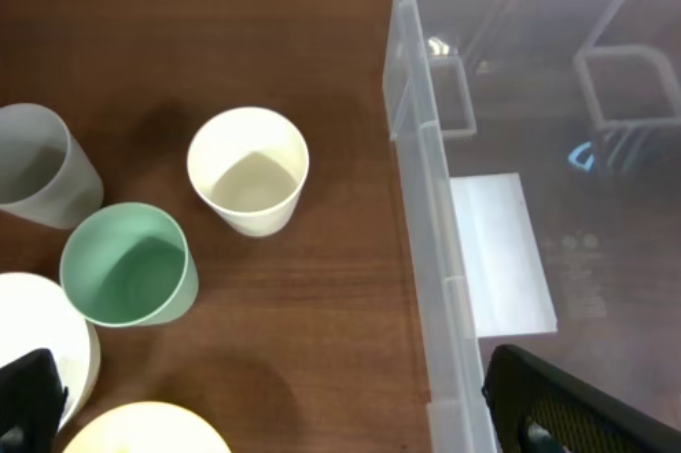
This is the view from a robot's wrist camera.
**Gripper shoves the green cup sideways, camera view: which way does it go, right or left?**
left

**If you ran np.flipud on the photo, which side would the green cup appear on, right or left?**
left

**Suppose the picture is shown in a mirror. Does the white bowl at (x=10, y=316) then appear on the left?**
no

